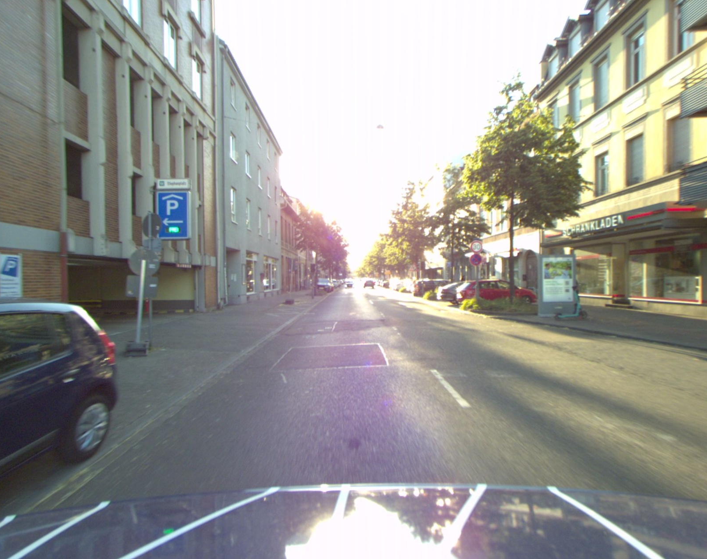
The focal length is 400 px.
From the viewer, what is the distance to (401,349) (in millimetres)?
9421

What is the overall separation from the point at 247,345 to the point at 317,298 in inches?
897

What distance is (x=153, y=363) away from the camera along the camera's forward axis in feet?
27.3

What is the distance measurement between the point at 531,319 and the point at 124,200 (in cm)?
1463

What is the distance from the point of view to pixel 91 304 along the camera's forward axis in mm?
17369

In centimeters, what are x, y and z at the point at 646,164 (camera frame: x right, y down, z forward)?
(1228, -481, 1713)

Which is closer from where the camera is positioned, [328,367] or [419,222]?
[328,367]

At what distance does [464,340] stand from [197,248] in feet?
38.6

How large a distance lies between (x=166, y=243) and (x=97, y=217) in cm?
276

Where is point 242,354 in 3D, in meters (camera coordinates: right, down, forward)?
(-2.65, 1.79, 9.49)

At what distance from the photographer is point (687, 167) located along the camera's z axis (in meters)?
13.4

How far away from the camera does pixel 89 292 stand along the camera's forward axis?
19.5 metres

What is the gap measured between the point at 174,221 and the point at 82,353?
10.0 m

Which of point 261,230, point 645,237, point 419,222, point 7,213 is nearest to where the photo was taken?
point 7,213

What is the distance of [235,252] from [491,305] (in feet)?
47.3

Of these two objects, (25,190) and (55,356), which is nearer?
(55,356)

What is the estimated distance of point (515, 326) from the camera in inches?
571

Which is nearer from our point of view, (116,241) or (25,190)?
(25,190)

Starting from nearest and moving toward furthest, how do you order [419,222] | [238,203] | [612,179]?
1. [612,179]
2. [238,203]
3. [419,222]

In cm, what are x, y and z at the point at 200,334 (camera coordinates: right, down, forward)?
(-479, 172, 1247)

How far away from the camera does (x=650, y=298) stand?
16998 millimetres

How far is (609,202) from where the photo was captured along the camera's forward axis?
1948 cm

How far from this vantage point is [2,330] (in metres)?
2.99
